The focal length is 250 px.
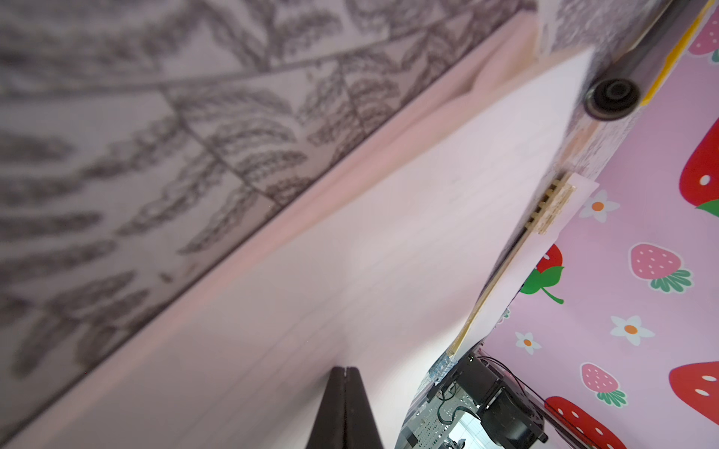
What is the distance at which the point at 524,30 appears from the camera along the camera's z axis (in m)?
0.064

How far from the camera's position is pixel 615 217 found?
1.637 ft

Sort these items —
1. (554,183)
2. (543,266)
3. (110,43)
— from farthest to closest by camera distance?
1. (543,266)
2. (554,183)
3. (110,43)

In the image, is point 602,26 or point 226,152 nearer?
point 226,152

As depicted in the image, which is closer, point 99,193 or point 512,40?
point 99,193

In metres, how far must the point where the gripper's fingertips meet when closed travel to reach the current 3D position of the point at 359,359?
0.008

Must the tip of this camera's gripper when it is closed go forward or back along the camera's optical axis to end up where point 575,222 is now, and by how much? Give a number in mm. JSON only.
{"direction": "forward", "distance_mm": 452}

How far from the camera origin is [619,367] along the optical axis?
541mm

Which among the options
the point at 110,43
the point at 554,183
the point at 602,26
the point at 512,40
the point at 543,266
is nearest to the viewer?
the point at 110,43

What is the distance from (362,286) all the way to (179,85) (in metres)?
0.058

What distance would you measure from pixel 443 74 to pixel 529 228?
219 mm

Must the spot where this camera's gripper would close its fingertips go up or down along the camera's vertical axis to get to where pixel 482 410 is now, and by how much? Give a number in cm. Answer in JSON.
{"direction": "down", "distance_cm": 26.0}

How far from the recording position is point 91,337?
0.122ft

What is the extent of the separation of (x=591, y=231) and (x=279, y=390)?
0.702 meters

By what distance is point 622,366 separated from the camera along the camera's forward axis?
0.536m

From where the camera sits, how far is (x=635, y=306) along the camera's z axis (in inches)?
19.84

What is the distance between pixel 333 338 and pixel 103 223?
62mm

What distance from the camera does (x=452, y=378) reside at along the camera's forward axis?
0.501 meters

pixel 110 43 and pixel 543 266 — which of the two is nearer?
pixel 110 43

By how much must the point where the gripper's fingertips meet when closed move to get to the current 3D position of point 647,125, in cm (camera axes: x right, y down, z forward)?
(52.6, -23.0, 35.0)

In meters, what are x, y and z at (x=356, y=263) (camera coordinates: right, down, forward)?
(0.001, 0.008, 0.065)

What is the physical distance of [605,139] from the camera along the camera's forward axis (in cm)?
27.2

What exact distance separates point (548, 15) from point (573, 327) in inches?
29.55

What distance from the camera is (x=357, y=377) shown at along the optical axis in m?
0.086

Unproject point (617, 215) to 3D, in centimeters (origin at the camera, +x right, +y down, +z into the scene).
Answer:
(52.9, -3.4, 49.6)

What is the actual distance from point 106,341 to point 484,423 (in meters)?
0.594

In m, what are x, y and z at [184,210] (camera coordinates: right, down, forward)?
(-0.024, -0.003, 0.037)
